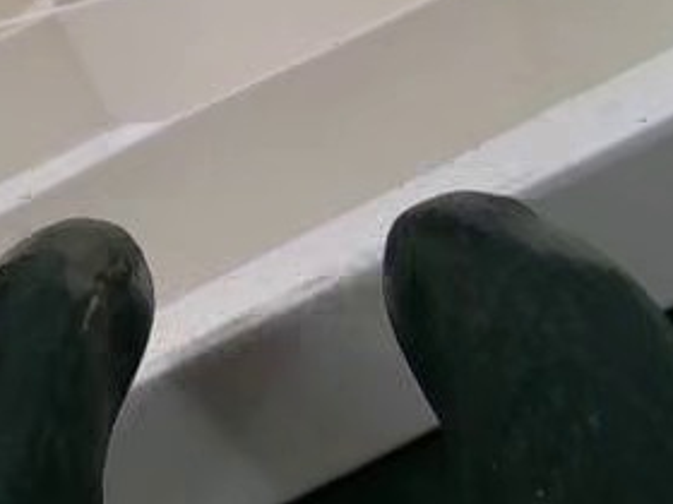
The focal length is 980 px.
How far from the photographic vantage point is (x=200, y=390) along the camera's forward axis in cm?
11.1

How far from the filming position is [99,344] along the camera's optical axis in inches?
3.00

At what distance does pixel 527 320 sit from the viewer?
2.94 inches

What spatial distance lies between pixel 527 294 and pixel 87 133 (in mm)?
133

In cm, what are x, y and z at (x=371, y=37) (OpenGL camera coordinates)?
(0.5, 3.0, -13.5)

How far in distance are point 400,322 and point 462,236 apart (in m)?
0.012

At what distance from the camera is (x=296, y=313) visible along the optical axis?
111mm

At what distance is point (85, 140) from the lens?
19.0cm

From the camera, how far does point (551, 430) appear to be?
0.068 meters

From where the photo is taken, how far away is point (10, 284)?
0.077 metres

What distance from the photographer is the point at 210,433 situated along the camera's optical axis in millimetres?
117

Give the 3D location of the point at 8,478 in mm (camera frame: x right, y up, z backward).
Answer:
(-21, -14, -61)

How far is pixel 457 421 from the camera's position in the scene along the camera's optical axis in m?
0.083

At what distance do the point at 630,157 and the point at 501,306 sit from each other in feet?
0.158

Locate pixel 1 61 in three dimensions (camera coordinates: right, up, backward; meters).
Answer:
(-0.064, 0.037, -0.177)
